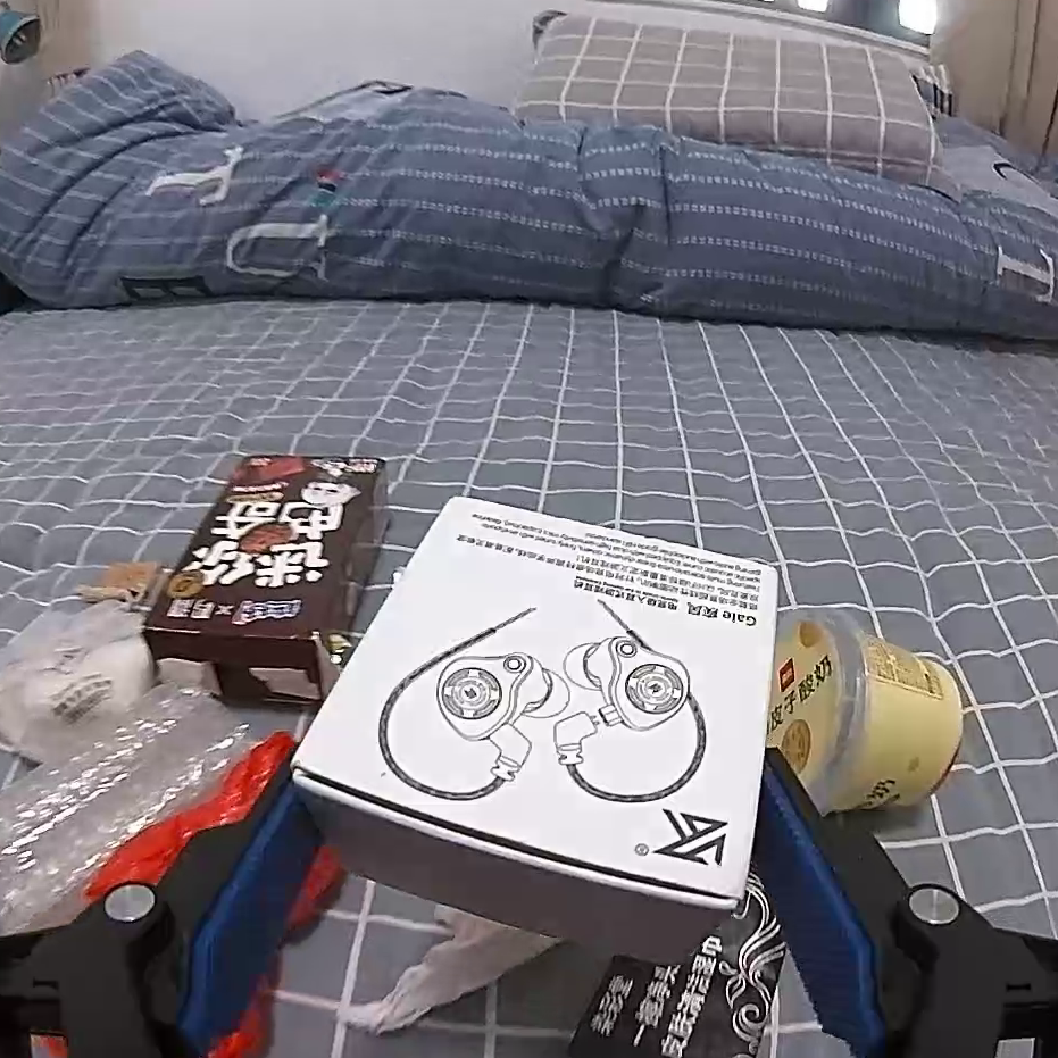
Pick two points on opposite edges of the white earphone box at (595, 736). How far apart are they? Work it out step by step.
Real size ≈ 6.8 cm
Edges: (339, 679), (759, 773)
Size in pixels = sqrt((759 - 339)^2 + (773 - 679)^2) = 430 px
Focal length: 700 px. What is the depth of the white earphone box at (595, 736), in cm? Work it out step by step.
Distance from the camera = focal length * real size / size in pixels = 700 * 6.8 / 430 = 11.1 cm
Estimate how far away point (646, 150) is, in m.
0.684
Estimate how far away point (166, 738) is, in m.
0.257
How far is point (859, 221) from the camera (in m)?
0.680
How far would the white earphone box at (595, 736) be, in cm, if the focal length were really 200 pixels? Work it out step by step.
Distance from the camera = focal length * real size / size in pixels = 200 * 6.8 / 430 = 3.2 cm
